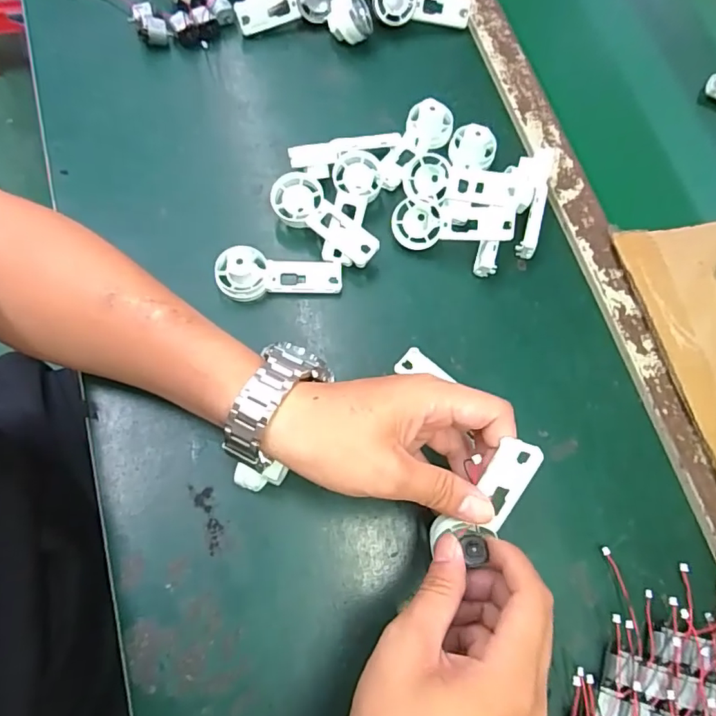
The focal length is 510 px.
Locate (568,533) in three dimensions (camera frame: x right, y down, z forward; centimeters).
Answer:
(14.8, 12.4, 35.0)

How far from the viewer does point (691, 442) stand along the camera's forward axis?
0.38 meters

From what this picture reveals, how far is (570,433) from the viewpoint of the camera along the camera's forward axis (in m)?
0.38

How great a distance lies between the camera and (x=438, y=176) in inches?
16.97

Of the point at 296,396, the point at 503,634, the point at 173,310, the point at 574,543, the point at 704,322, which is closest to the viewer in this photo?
the point at 503,634

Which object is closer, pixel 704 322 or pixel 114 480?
pixel 114 480

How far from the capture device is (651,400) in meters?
0.39

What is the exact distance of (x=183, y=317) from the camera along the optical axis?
0.30 m

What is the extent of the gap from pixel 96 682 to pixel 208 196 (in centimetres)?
38.2

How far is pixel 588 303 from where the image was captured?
41.8 centimetres

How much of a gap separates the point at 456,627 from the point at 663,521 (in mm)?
182

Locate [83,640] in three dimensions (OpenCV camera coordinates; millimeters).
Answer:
(-199, 206, 371)

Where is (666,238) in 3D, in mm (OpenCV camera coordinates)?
(268, -103, 441)

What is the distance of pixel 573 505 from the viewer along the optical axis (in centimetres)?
35.5

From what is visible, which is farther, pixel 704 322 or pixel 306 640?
pixel 704 322

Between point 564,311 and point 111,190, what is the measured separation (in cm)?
37.9

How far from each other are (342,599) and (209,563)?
0.295 ft

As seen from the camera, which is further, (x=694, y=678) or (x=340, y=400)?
(x=694, y=678)

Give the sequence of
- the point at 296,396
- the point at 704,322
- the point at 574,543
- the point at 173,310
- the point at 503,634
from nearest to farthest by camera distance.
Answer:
the point at 503,634 → the point at 296,396 → the point at 173,310 → the point at 574,543 → the point at 704,322

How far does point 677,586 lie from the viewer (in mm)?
337

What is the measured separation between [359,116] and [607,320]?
0.28m

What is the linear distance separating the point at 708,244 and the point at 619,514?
0.847ft

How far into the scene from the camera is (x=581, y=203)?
45.8 cm
